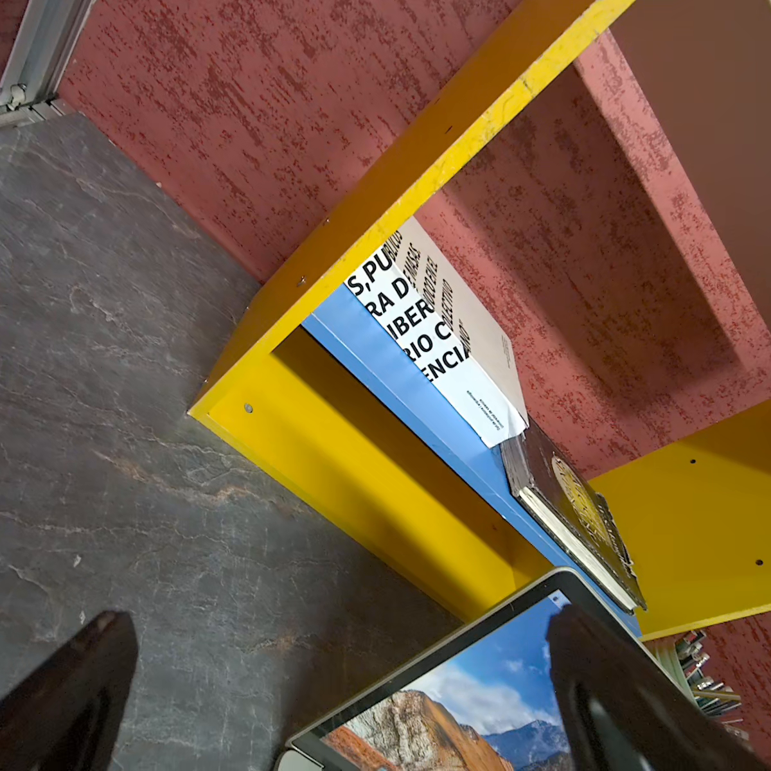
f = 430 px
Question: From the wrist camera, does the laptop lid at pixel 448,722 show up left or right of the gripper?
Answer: Going by the photo, right.

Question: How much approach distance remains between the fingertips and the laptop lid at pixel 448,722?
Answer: I'd say 0.085 meters.

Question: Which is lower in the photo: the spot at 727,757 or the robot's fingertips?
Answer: In the photo, the spot at 727,757 appears lower than the robot's fingertips.

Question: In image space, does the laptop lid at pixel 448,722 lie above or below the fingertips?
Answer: In the photo, the laptop lid at pixel 448,722 is below the fingertips.

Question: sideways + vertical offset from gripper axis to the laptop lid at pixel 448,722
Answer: Move 0.066 meters right and 0.203 meters down.

